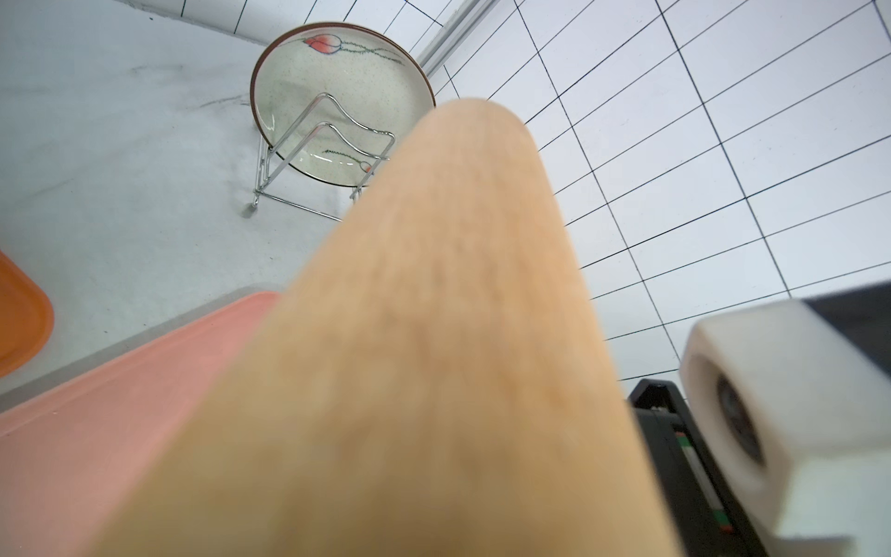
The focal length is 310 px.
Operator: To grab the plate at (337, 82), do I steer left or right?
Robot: left
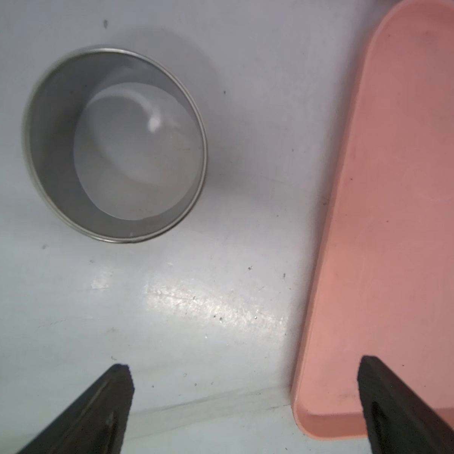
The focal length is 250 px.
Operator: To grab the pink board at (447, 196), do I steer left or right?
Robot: right
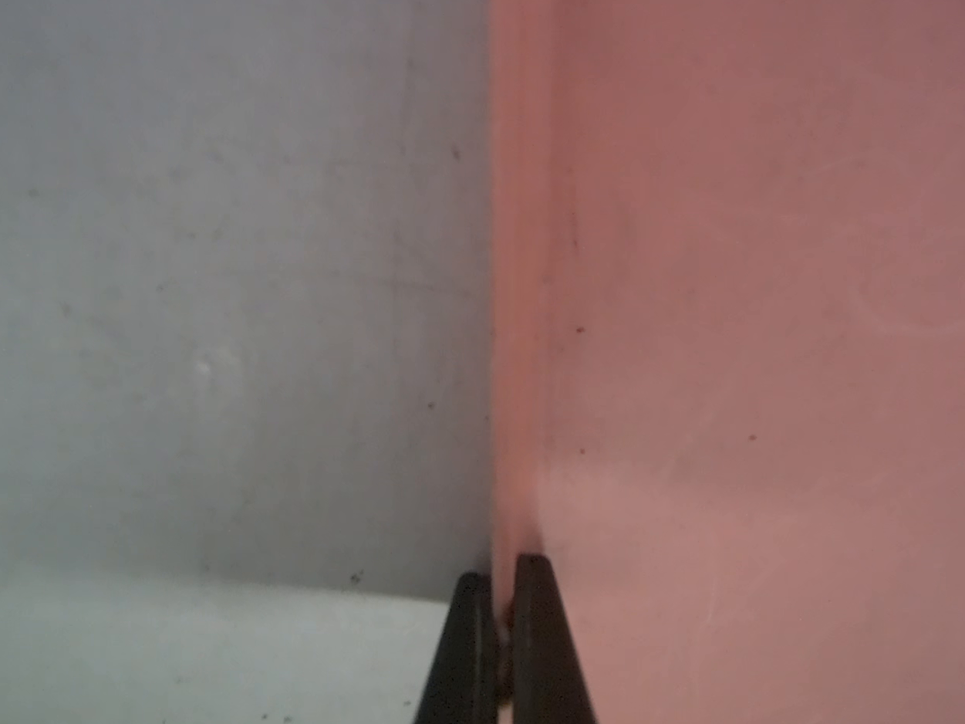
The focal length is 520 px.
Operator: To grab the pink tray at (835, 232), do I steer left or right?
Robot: right
